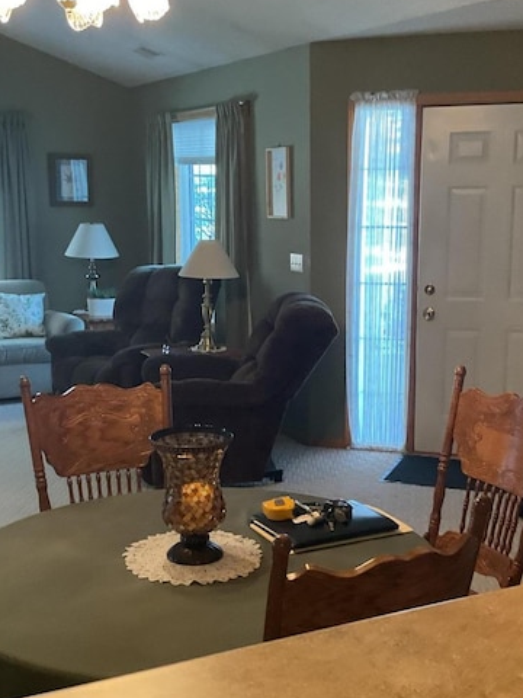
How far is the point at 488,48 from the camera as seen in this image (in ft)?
17.5

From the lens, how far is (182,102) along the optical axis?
7.56 meters

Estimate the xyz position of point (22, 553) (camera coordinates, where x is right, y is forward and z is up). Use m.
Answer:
(-0.55, 2.24, -0.47)

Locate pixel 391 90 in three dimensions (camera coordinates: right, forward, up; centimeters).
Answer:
(74, 558, 146)

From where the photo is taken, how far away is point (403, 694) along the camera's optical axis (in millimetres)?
1138

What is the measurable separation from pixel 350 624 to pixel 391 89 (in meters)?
4.69

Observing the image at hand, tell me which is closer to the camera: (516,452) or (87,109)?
(516,452)

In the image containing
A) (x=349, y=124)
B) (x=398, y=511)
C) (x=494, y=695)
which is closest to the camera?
(x=494, y=695)

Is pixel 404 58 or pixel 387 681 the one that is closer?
pixel 387 681

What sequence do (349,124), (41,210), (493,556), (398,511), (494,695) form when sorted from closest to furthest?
(494,695) → (493,556) → (398,511) → (349,124) → (41,210)

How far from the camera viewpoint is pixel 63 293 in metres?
8.42

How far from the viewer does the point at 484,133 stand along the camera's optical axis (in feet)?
17.7

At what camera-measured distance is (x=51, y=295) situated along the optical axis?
331 inches

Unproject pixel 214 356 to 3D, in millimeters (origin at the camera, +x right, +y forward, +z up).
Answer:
(-265, 5466, -47)

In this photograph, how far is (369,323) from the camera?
5883 millimetres

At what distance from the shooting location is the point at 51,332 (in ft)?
24.8

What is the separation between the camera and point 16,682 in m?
1.72

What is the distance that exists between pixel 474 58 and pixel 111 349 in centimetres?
300

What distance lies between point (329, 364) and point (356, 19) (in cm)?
196

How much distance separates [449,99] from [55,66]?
12.9 feet

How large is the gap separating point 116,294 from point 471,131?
329 cm

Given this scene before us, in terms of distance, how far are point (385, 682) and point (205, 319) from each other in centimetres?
512
